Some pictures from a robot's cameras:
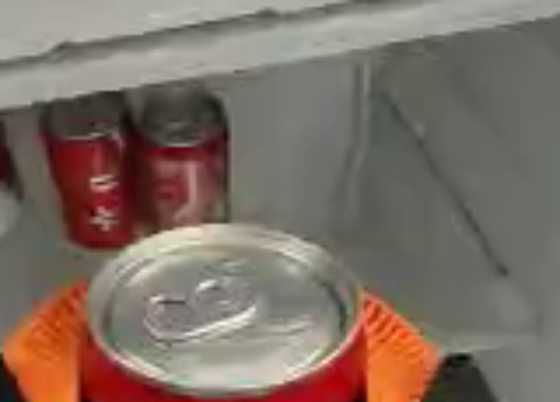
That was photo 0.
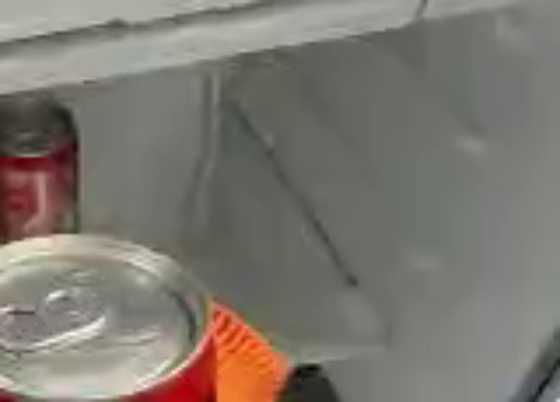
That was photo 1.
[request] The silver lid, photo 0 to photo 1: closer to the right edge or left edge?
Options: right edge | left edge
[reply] left edge
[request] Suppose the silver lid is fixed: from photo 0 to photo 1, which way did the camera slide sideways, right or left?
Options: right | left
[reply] right
